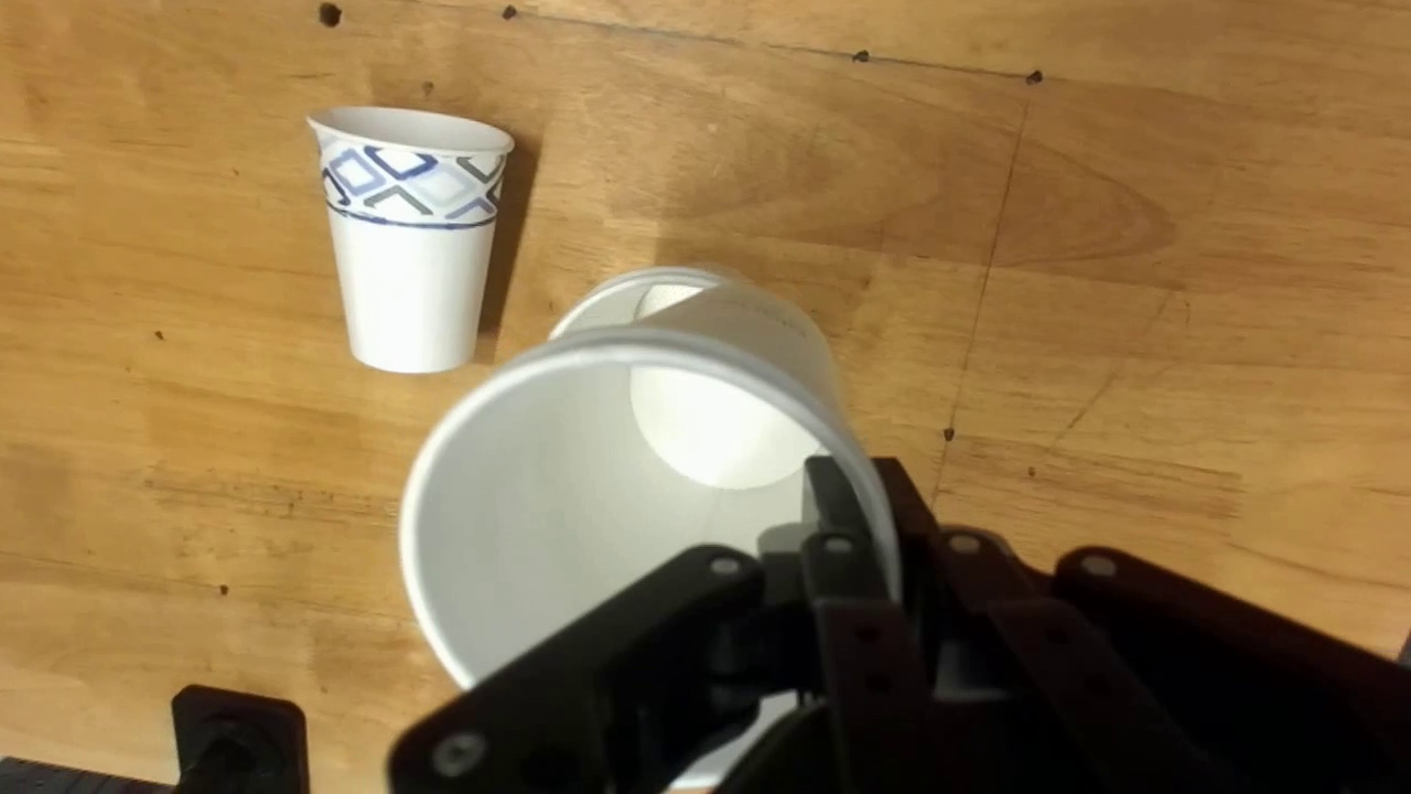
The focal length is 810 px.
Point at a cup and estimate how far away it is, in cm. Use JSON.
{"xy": [409, 161], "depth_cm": 28.8}
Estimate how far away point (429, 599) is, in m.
0.155
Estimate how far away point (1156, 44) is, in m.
0.316
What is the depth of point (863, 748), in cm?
7.7
